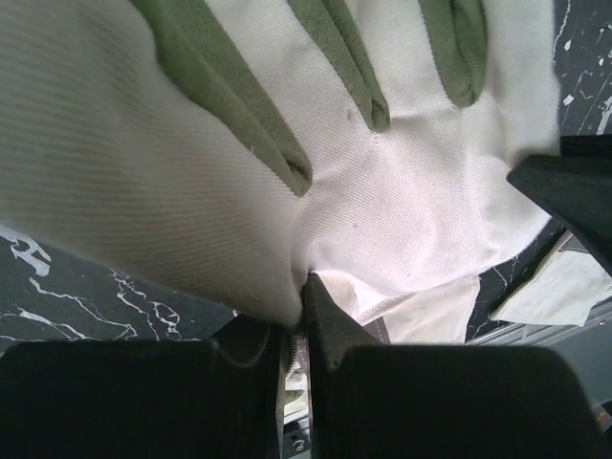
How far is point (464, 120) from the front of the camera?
12.9cm

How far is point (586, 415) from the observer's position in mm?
30

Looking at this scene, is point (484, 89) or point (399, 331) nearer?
point (484, 89)

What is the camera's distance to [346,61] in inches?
4.24

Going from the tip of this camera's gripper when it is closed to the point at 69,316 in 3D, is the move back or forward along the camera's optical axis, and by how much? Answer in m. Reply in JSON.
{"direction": "forward", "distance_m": 0.070}

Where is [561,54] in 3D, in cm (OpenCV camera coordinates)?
(14.1, -9.6, 19.9)

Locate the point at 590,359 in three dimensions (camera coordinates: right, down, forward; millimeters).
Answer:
(431, 187, 548)

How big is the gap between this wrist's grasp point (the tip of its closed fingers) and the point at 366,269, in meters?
0.030

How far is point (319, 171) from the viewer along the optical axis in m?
0.115

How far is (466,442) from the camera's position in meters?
0.029

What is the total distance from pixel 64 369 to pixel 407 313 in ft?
0.983

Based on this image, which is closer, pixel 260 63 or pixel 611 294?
pixel 260 63

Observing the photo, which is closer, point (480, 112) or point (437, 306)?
point (480, 112)

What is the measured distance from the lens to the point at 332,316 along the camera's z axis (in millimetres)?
96

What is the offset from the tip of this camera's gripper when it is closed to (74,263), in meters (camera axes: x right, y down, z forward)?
(-0.118, -0.002, 0.047)

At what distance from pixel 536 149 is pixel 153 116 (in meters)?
0.124

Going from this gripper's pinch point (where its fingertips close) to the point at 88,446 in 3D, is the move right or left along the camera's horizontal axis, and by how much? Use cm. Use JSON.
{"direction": "left", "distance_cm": 1.6}

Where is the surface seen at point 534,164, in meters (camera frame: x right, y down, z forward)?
(0.079, -0.023, 0.124)

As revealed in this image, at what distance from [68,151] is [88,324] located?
0.663ft

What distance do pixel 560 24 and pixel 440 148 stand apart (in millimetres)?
123

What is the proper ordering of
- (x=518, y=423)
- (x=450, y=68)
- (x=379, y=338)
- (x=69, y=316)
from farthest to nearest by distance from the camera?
(x=379, y=338) → (x=69, y=316) → (x=450, y=68) → (x=518, y=423)

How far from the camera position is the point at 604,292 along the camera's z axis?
1.221 ft

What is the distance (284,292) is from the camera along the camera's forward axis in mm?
104

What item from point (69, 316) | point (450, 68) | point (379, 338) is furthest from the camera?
point (379, 338)

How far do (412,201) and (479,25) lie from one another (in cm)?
6.1

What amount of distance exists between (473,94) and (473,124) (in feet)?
0.036

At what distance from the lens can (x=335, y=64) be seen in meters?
0.106
